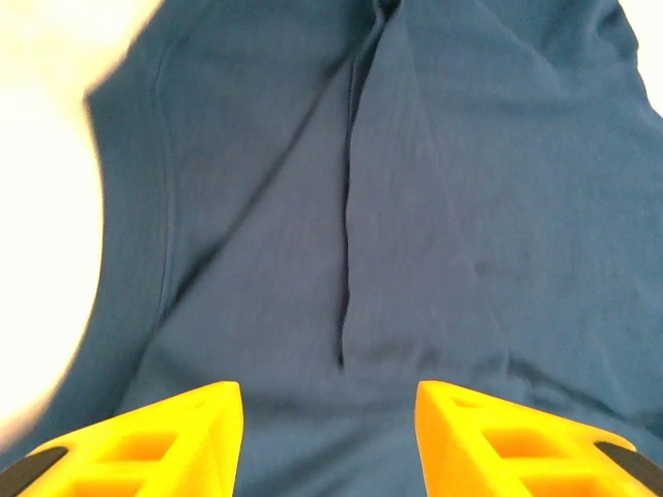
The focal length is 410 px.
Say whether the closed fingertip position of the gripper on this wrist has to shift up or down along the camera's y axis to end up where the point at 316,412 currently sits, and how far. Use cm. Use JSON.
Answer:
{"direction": "down", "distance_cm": 4.5}

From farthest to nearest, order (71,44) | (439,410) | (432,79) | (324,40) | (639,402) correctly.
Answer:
(639,402) → (432,79) → (324,40) → (71,44) → (439,410)

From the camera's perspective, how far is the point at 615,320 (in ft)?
0.96

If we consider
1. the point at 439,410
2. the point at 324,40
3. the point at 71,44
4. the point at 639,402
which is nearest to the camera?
the point at 439,410

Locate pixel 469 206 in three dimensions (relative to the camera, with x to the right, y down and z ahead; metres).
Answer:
(0.079, -0.024, 0.222)

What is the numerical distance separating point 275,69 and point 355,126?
0.143 ft

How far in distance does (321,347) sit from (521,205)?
0.14 meters

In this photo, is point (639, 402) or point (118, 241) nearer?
point (118, 241)

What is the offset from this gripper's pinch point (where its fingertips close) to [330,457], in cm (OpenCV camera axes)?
(0.2, 7.0, 11.3)

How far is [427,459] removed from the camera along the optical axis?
0.09 metres

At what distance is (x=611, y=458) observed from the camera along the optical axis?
60 mm

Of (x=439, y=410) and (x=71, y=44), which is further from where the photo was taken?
(x=71, y=44)

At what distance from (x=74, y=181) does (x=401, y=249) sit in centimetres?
14.5

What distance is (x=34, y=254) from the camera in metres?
0.14

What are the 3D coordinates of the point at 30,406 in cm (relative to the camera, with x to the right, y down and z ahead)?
(-10.9, 5.8, 14.8)

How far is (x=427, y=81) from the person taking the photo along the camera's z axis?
200mm

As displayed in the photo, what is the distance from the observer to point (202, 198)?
0.538 feet

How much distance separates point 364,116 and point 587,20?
0.16 m

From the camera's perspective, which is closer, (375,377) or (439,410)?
(439,410)

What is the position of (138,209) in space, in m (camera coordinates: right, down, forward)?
(-0.072, -0.015, 0.155)

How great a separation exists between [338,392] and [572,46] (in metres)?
0.24

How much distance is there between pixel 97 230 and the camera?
0.15 m

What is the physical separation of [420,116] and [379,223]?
0.186ft

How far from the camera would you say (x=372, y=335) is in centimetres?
20.7

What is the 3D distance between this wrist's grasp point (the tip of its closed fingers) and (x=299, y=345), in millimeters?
99

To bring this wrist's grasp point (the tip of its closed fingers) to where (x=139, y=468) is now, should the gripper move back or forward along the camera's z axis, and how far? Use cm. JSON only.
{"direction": "back", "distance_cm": 3.4}

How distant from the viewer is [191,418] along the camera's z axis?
73mm
